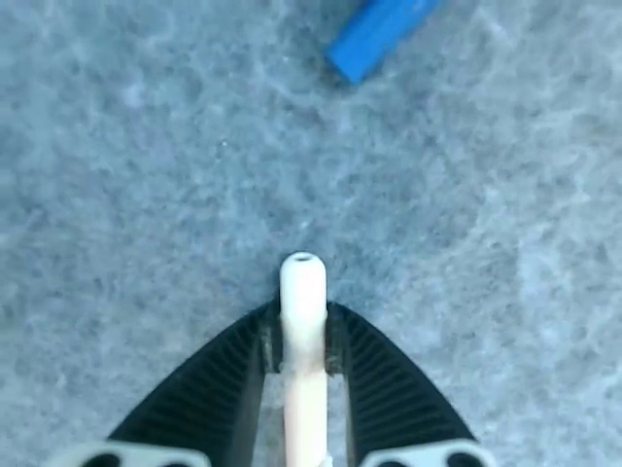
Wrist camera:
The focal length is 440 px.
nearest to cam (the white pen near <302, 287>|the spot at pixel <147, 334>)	white pen near <302, 287>
